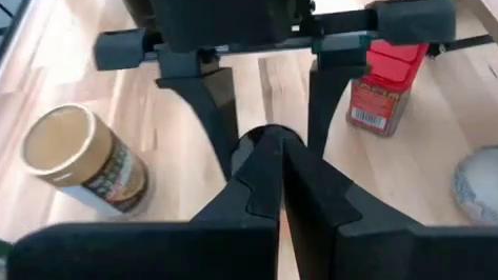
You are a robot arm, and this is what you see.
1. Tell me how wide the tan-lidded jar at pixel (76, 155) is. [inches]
approx. 2.3in
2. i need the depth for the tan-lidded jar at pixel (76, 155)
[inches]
approx. 9.0in
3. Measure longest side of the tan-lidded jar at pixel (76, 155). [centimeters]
approx. 10.5cm
